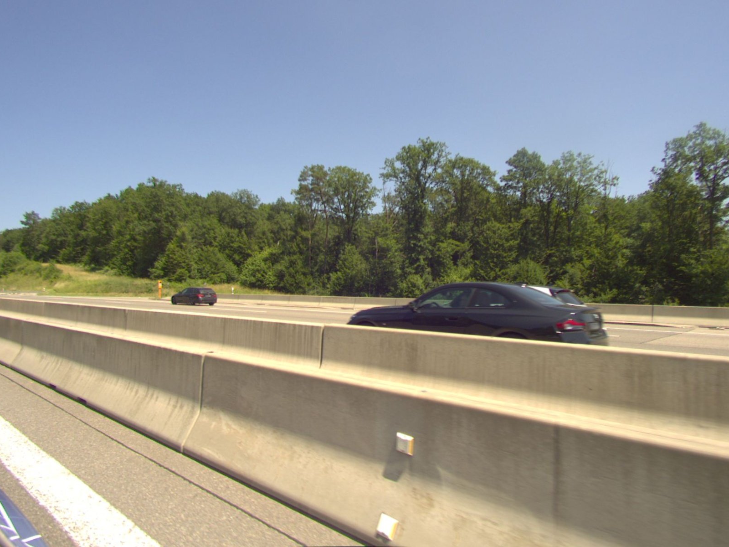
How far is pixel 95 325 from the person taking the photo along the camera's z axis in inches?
423

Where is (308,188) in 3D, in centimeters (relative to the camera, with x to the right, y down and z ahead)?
(-913, -1341, 7401)

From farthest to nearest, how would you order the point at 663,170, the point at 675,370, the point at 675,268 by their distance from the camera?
the point at 675,268 > the point at 663,170 > the point at 675,370

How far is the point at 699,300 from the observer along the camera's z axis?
1835 inches

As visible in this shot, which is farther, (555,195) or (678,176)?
(555,195)

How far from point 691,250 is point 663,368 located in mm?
55605

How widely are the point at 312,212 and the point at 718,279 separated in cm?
5592

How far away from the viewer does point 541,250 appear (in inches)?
2441

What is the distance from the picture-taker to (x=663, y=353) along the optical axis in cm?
346

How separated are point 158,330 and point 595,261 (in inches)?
2022

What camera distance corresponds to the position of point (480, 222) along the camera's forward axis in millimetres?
64689

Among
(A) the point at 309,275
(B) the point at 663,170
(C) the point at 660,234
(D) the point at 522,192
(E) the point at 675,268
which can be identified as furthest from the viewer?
(A) the point at 309,275

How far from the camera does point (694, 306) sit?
153 ft

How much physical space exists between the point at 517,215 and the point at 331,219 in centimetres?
2937

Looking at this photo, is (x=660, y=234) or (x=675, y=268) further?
(x=660, y=234)

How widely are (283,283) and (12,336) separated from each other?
61.9 metres

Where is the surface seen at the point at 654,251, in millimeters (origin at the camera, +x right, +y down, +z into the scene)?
(32912, -2389, 52233)

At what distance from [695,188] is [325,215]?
48.9m

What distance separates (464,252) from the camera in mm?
60795

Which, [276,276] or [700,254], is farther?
[276,276]

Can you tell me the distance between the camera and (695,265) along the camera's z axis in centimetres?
4794

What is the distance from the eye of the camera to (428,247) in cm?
5872

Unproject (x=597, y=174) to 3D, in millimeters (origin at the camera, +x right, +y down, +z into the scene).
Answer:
(27961, -11544, 55200)
